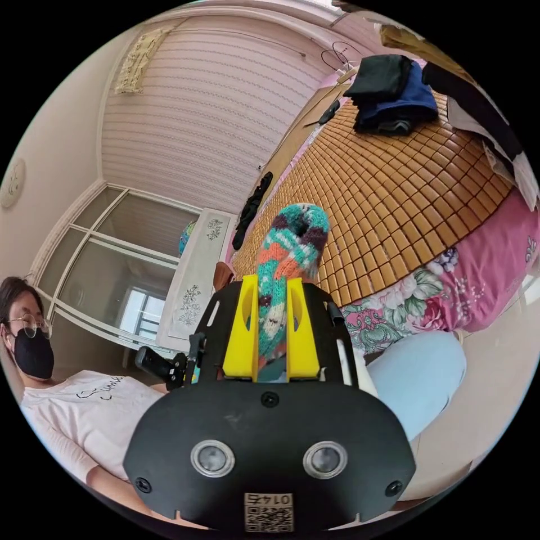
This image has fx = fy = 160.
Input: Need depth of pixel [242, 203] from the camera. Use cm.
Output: Estimated at 209.8 centimetres.
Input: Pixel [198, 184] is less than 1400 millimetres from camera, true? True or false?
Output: False
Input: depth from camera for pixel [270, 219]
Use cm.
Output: Roughly 87.8 centimetres.
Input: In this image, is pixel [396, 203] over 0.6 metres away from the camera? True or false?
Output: False
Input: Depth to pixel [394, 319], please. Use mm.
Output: The depth is 217 millimetres.
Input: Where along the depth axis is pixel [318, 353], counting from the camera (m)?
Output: 0.065 metres from the camera.
